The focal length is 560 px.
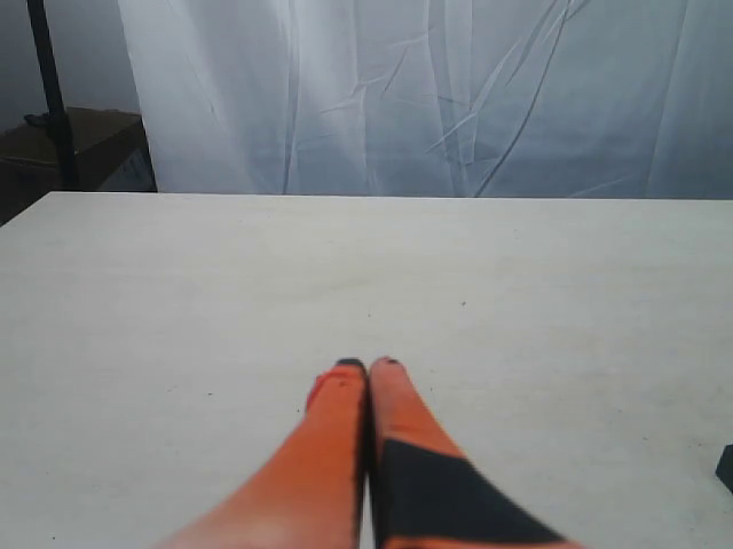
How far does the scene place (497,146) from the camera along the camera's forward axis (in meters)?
0.82

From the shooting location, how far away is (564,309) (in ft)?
1.63

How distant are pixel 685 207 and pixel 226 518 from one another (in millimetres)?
751

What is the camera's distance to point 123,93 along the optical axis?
934mm

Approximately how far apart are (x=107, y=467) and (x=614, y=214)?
584 millimetres

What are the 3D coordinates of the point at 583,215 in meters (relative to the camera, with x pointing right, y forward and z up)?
(0.257, 0.668, 0.040)

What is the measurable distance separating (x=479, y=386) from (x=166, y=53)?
0.60 metres

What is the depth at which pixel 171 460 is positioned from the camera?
350mm

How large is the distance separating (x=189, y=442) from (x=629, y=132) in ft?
2.33

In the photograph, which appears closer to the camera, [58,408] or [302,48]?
[58,408]

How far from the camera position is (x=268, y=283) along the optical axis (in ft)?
1.74

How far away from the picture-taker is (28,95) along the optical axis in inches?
35.49

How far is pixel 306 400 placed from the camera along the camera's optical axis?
15.57 inches

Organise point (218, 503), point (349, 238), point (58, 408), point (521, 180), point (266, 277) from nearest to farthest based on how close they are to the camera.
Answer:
point (218, 503) → point (58, 408) → point (266, 277) → point (349, 238) → point (521, 180)

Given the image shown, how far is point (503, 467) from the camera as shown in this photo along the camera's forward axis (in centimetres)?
34.8

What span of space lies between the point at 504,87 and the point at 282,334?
1.638 feet

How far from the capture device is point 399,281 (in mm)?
534

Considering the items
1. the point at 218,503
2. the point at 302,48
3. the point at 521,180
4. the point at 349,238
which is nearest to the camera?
the point at 218,503

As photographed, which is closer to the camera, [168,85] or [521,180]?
[168,85]

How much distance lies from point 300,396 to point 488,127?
0.54 meters

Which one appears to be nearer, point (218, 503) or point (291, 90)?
point (218, 503)

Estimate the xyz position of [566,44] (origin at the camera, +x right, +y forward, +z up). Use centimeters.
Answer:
(26.3, 74.5, 26.9)

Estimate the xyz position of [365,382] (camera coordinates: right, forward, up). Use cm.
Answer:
(0.0, 10.4, -2.5)
